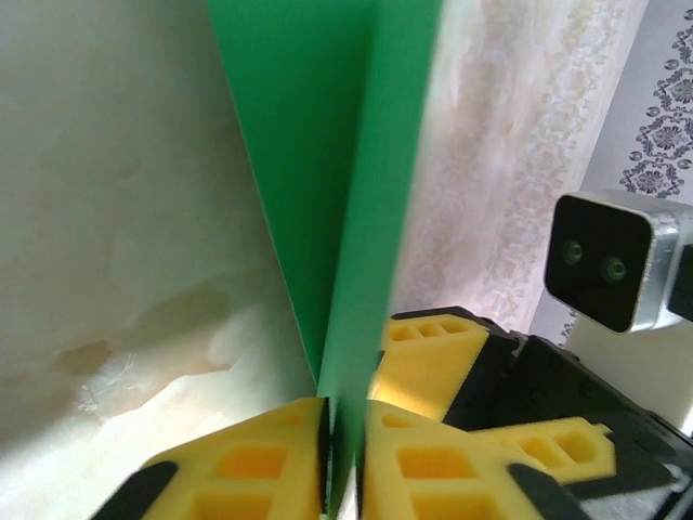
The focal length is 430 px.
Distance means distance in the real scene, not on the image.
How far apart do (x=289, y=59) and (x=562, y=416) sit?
0.491 ft

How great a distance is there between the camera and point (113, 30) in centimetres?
6.8

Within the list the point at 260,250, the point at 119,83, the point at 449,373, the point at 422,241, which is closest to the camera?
the point at 119,83

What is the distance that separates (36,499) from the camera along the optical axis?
8.4cm

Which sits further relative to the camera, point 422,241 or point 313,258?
point 422,241

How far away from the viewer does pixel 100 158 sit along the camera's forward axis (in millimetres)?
72

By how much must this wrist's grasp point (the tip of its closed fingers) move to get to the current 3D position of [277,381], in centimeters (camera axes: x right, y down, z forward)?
(-2.1, 0.4, 4.5)

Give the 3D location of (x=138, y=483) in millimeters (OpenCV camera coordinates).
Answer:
(-28, 31, 59)

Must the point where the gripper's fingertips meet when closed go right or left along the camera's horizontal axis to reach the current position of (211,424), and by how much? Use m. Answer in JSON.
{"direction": "left", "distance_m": 0.037}

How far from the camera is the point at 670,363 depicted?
13.7 cm

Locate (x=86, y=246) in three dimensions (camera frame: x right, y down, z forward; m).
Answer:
(-0.045, -0.003, 0.075)

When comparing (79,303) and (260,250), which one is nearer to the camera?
(79,303)

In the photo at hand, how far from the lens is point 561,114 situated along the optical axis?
331mm

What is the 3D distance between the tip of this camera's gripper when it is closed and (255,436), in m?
0.026

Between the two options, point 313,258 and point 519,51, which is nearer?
point 313,258

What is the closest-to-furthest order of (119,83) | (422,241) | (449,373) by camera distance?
1. (119,83)
2. (449,373)
3. (422,241)

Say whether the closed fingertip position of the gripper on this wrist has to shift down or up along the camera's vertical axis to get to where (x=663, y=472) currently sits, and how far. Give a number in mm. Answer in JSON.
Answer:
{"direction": "down", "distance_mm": 19}

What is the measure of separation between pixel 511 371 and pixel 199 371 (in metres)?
0.130

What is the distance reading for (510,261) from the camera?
358mm

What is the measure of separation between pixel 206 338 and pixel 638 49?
715mm

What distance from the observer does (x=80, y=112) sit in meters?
0.068

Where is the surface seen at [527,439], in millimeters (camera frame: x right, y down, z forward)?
(50, 46, 111)

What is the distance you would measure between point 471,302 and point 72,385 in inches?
10.30

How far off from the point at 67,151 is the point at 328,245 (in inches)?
2.66

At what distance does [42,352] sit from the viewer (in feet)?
0.247

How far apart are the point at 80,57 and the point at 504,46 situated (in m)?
0.189

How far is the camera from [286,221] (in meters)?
0.110
